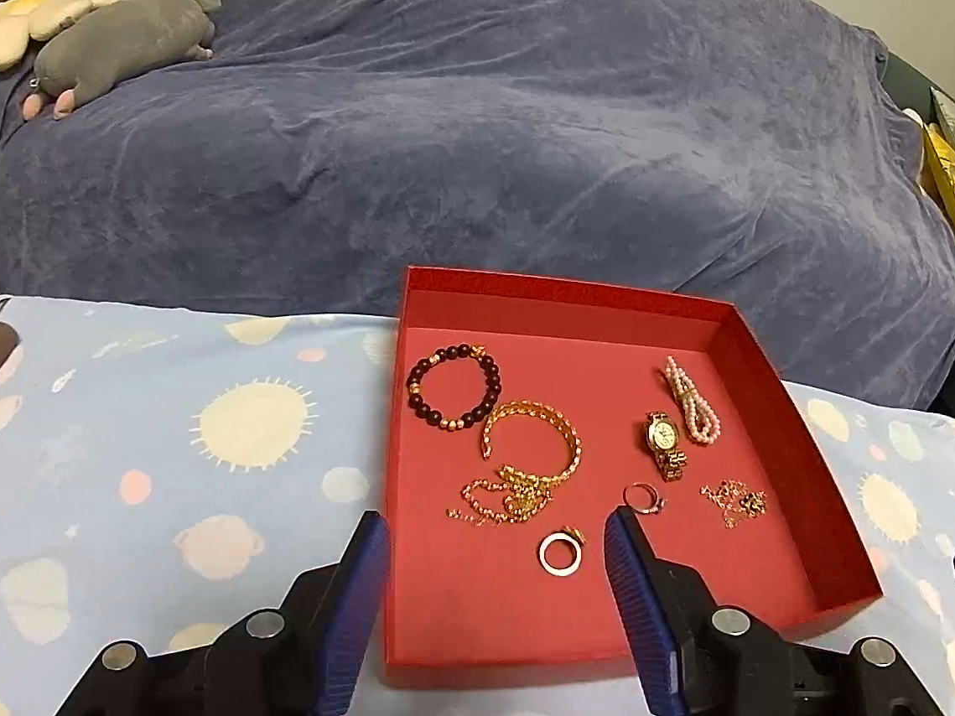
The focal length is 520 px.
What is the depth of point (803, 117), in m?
0.956
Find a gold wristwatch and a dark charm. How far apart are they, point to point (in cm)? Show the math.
Gold wristwatch: pixel (663, 444), depth: about 29.9 cm
Dark charm: pixel (737, 500), depth: about 29.2 cm
Difference across the image: about 6.0 cm
Depth difference = 29.9 - 29.2 = 0.7 cm
Distance = sqrt(difference across the image^2 + depth difference^2) = sqrt(6.0^2 + 0.7^2) = 6.0 cm
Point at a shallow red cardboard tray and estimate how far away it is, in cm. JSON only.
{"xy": [782, 424], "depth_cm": 29.7}
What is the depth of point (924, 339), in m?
0.828
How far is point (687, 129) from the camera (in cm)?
86.9
